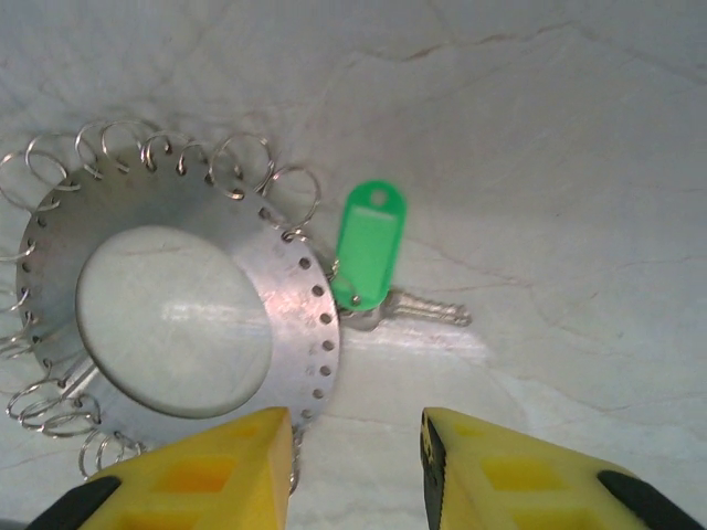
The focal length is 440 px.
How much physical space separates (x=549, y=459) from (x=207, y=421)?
6.32 inches

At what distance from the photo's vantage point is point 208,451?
0.07 m

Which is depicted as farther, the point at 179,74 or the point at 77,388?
the point at 77,388

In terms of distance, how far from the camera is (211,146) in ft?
0.51

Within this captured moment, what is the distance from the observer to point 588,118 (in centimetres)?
14.0

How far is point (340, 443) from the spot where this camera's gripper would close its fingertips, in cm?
10.5

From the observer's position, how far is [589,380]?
0.17m

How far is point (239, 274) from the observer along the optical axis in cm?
17.0

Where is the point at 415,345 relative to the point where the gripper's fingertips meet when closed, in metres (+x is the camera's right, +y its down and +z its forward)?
(0.025, -0.004, 0.078)

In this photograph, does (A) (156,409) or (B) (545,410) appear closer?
(B) (545,410)

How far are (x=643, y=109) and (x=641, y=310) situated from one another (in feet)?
0.23

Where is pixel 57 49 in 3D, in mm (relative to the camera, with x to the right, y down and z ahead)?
(-103, -77, 152)

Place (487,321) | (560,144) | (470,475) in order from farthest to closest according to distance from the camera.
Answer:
(487,321), (560,144), (470,475)

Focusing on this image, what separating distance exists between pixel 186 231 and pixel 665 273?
0.577ft

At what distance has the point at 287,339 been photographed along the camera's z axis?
17.5cm

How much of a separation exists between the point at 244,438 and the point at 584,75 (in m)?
0.14

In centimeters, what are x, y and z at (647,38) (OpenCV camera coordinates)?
(9.2, -7.0, 13.1)

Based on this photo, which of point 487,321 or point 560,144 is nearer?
point 560,144

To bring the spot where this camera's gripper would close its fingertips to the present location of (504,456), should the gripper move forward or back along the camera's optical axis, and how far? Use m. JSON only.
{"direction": "back", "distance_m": 0.023}

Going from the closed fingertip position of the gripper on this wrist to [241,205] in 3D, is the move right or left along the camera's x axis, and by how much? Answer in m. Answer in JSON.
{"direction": "left", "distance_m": 0.041}

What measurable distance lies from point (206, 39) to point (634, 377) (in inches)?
7.82

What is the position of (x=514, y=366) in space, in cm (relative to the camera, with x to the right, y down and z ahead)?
(6.5, 3.9, 16.9)

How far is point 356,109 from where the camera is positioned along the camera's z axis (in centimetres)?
14.7

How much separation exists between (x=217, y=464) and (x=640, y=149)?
15.4cm

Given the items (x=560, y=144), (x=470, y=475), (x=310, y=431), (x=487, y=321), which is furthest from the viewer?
(x=310, y=431)

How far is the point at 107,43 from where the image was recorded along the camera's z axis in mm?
150

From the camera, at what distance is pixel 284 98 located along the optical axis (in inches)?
5.85
